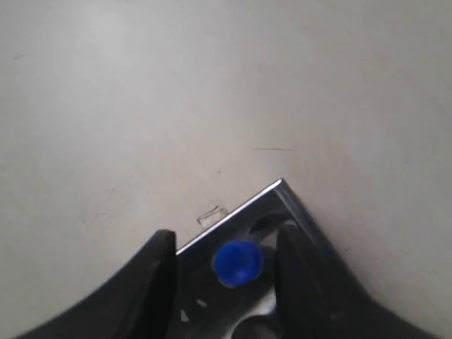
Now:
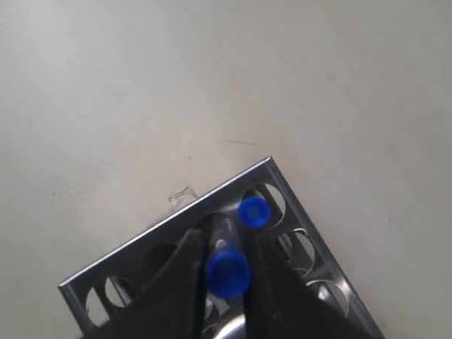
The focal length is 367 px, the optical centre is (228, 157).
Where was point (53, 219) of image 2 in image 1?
[85, 246]
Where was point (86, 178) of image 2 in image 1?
[114, 201]
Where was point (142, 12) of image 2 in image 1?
[159, 17]
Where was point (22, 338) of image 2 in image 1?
out of view
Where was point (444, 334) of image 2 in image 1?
out of view
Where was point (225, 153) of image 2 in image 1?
[258, 164]
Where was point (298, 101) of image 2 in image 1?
[344, 93]
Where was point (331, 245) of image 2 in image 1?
[398, 268]
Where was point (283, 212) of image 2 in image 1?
hidden
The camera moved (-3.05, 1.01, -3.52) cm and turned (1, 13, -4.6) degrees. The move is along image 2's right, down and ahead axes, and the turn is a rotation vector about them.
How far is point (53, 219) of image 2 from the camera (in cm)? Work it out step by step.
Same point in image 1: (85, 246)
Lens distortion: small
Without the rotation = (85, 246) rotated by (-1, -13, 4.6) degrees = (-31, 248)
Parallax in x = -31 - 53 = -84 px
Pixels from centre = -31 - 228 = -259 px
Depth = (focal length · move right - pixels from centre · move ahead) / parallax = (367 · (-3.05) - (-259) · (-3.52)) / (-84) = (-1119.35 - 911.68) / (-84) = -2031.03 / (-84) = 24.2 cm
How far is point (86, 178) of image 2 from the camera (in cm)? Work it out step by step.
Same point in image 1: (114, 201)
Lens distortion: small
Without the rotation = (114, 201) rotated by (-1, -13, 4.6) degrees = (10, 199)
Parallax in x = 10 - 86 = -76 px
Pixels from centre = 10 - 228 = -218 px
Depth = (focal length · move right - pixels from centre · move ahead) / parallax = (367 · (-3.05) - (-218) · (-3.52)) / (-76) = (-1119.35 - 767.36) / (-76) = -1886.71 / (-76) = 24.8 cm
